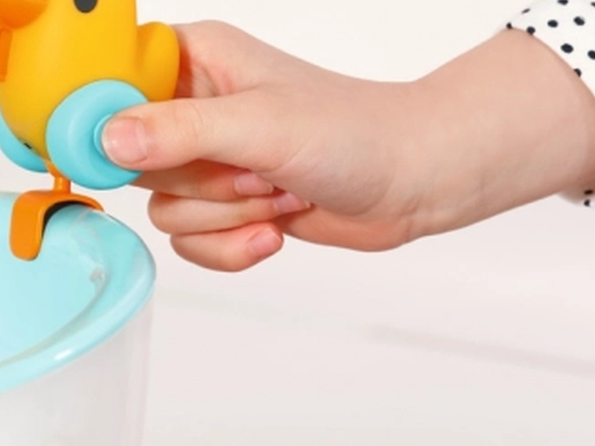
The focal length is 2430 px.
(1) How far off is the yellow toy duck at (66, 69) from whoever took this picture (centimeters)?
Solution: 63.7 centimeters
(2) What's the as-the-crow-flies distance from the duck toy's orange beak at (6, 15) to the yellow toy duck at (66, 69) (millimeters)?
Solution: 21 millimeters
